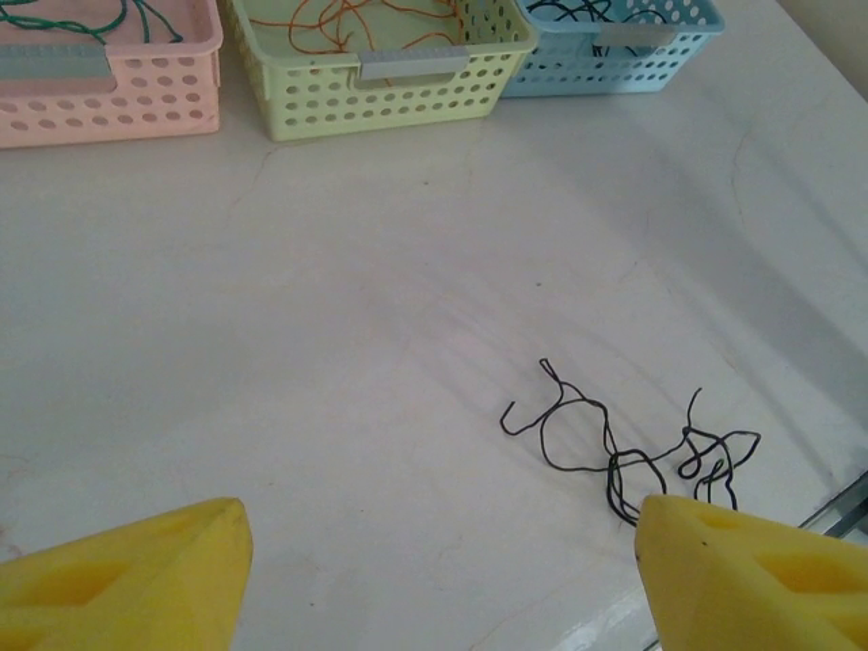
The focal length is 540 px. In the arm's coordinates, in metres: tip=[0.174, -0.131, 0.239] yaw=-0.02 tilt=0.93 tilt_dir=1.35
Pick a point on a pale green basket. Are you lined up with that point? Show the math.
Pale green basket: at (315, 95)
Going straight down, the gripper lands at: (336, 564)
Gap right in the picture ≈ -0.041 m
Gap up in the picture ≈ 0.291 m
Picture right, in the arm's axes = (cos(yaw), sin(yaw)) = (cos(-0.02), sin(-0.02)) = (1.000, -0.020)
Picture up, in the arm's axes = (-sin(yaw), cos(yaw)) = (0.020, 1.000)
Move = gap right * picture right + gap up * picture up = -0.041 * (1.000, -0.020) + 0.291 * (0.020, 1.000) = (-0.035, 0.292) m
Goal = tip + move = (0.174, -0.131) + (-0.035, 0.292) = (0.139, 0.161) m
Distance to move = sqrt((-0.035)^2 + 0.292^2) = 0.294 m
Lined up (within 0.02 m)? 0.294 >= 0.02, so no
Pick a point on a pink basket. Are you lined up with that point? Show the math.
Pink basket: at (137, 88)
Going straight down, the gripper lands at: (336, 564)
Gap right in the picture ≈ -0.145 m
Gap up in the picture ≈ 0.263 m
Picture right, in the arm's axes = (cos(yaw), sin(yaw)) = (cos(-0.02), sin(-0.02)) = (1.000, -0.020)
Picture up, in the arm's axes = (-sin(yaw), cos(yaw)) = (0.020, 1.000)
Move = gap right * picture right + gap up * picture up = -0.145 * (1.000, -0.020) + 0.263 * (0.020, 1.000) = (-0.140, 0.266) m
Goal = tip + move = (0.174, -0.131) + (-0.140, 0.266) = (0.034, 0.135) m
Distance to move = sqrt((-0.140)^2 + 0.266^2) = 0.301 m
Lined up (within 0.02 m)? 0.301 >= 0.02, so no
